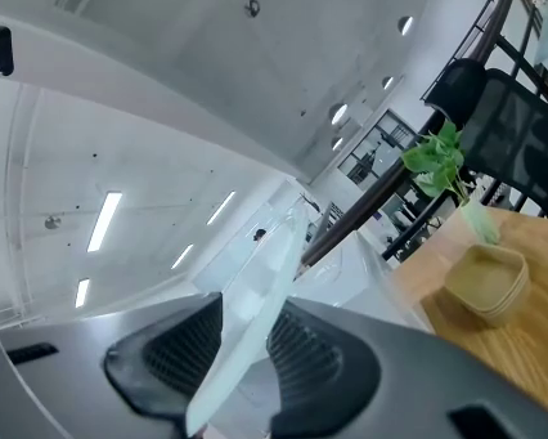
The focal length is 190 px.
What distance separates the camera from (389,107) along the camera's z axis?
4616 mm

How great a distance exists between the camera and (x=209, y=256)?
209.75 inches

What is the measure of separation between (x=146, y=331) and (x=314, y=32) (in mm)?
3353

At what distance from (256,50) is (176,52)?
97.9 centimetres

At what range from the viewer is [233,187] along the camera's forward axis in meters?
4.397

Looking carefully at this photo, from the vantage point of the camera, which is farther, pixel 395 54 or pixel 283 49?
pixel 395 54

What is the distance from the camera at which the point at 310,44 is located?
2.170m

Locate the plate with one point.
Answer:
(254,334)

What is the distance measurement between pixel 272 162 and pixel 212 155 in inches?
45.60

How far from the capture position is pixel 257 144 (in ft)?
6.922

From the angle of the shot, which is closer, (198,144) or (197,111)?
(197,111)

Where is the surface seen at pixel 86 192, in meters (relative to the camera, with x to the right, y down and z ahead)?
(-2.482, -0.313, 1.872)

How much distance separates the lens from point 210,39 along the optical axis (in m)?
1.375

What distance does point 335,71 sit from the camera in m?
2.940

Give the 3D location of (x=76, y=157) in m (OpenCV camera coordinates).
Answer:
(-2.268, -0.678, 1.493)

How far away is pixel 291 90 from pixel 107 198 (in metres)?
3.052

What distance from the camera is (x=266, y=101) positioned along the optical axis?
2561 mm

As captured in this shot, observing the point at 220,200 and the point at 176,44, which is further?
the point at 220,200
